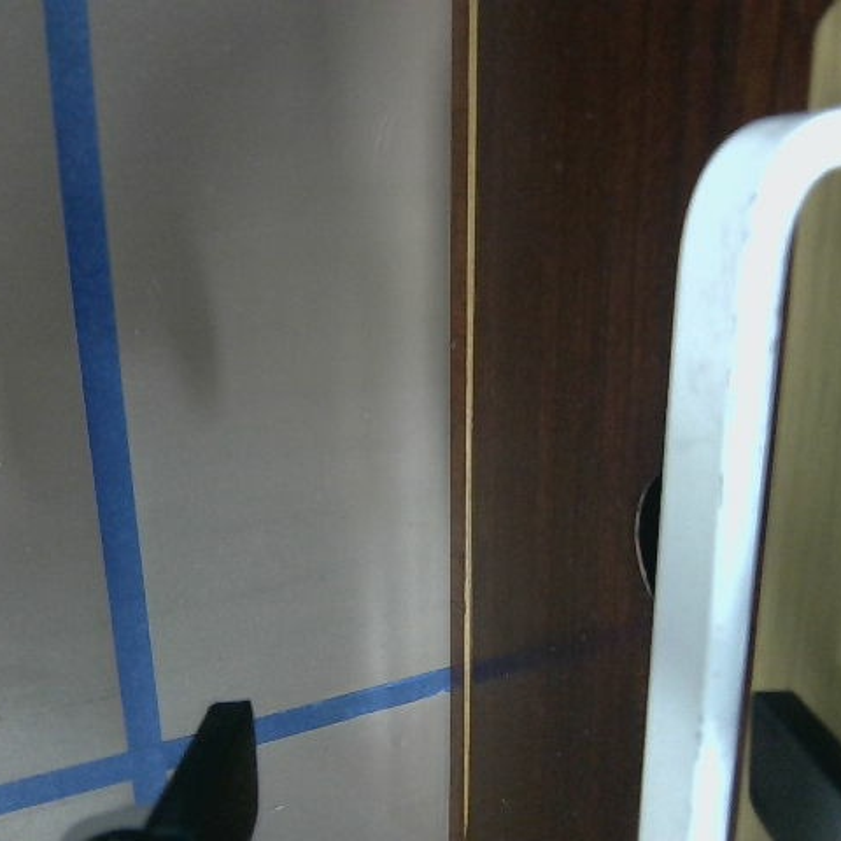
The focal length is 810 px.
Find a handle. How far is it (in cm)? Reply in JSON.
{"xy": [719, 493], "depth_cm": 11.4}
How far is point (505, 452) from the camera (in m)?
0.241
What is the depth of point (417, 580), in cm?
28.3
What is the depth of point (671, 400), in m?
0.120
